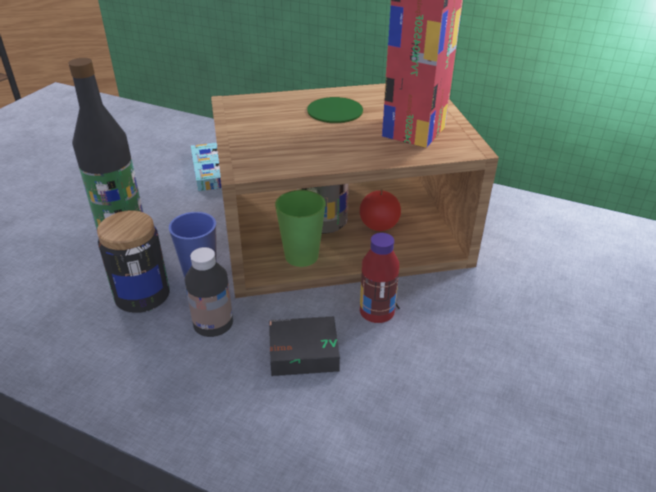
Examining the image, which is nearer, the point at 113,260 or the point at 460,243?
the point at 113,260

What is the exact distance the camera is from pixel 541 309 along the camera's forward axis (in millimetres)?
868

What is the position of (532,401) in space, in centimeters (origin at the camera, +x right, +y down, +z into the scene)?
(25.1, 19.0, 74.0)

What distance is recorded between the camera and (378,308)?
2.714 ft

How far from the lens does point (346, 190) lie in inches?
37.47

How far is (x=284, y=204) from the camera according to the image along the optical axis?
900 mm

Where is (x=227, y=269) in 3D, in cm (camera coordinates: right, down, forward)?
(-15.6, 3.6, 93.5)

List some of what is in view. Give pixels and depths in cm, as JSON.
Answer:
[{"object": "bottle", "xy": [208, 294], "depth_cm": 77.5}, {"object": "cup", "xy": [300, 228], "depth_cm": 86.0}, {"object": "coaster", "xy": [334, 110], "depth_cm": 92.9}, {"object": "box", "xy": [303, 346], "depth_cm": 77.1}]

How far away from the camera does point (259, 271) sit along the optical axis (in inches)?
35.69

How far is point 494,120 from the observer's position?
4.233ft

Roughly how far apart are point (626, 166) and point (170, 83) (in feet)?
3.74

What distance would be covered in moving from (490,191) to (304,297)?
0.31 m

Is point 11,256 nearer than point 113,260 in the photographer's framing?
No

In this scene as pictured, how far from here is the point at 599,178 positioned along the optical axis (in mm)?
1262

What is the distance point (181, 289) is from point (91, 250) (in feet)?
0.61

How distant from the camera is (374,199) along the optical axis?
954 mm

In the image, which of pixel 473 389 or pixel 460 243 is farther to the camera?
pixel 460 243

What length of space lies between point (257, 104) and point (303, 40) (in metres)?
0.49
